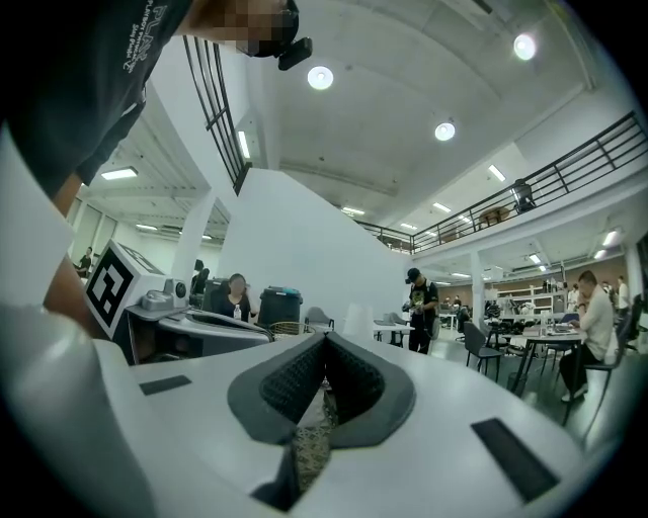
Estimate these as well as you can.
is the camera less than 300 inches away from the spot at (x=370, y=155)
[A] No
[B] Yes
B
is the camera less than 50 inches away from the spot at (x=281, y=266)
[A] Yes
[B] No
B
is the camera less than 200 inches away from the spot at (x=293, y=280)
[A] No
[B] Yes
B
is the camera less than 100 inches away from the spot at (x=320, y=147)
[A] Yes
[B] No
B
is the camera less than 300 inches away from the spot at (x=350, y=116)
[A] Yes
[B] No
A
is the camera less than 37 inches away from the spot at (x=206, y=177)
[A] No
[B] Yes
A
